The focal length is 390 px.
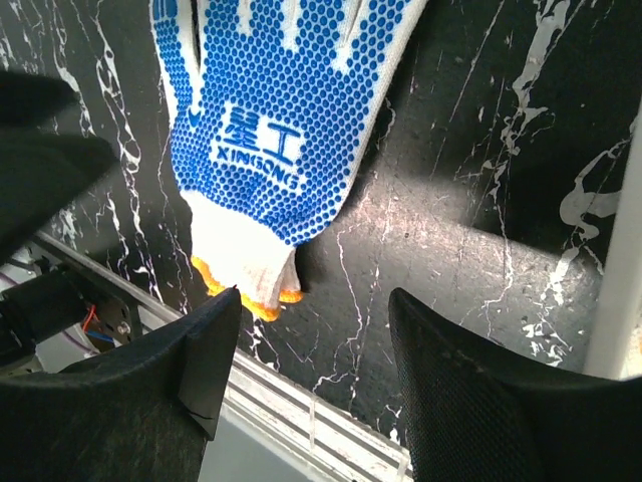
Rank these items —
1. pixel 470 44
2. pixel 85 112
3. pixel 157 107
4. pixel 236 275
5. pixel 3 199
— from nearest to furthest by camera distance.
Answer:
pixel 3 199, pixel 470 44, pixel 236 275, pixel 157 107, pixel 85 112

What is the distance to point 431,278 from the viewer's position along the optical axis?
0.620ft

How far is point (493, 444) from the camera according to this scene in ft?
0.202

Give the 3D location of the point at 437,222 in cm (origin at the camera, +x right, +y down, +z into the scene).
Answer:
(5.2, -1.0, 17.6)

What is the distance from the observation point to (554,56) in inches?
5.12

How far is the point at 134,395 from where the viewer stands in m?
0.063

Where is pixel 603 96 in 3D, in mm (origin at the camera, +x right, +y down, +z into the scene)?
(92, -48, 127)

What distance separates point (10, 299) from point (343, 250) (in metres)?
0.348

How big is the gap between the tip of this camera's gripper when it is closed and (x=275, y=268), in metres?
0.067

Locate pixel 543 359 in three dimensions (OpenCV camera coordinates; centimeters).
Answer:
(9.8, 5.1, 17.3)

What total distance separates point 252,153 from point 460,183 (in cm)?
10.2

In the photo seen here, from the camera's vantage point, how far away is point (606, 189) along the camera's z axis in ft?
0.447

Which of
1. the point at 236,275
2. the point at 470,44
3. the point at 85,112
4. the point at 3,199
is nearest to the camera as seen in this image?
the point at 3,199

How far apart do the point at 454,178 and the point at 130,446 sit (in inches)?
5.76

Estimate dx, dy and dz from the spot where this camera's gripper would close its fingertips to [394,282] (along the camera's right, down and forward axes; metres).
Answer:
(0.040, 0.000, 0.053)

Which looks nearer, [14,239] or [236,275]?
[14,239]

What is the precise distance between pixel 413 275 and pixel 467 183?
0.054 meters

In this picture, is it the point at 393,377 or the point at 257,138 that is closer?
the point at 257,138

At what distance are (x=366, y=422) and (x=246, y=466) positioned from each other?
189 millimetres

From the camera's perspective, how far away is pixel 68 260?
41.9 centimetres

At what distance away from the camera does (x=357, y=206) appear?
0.197m

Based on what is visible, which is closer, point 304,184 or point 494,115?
point 494,115

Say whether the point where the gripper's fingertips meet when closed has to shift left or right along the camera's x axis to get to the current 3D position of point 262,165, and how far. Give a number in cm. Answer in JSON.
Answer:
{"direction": "left", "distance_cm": 2.8}

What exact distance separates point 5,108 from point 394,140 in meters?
0.176

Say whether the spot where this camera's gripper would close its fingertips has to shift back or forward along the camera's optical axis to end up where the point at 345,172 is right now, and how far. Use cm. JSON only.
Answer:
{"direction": "forward", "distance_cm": 2.6}

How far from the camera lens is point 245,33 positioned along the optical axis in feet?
0.584

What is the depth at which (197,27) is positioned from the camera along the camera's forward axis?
200 millimetres
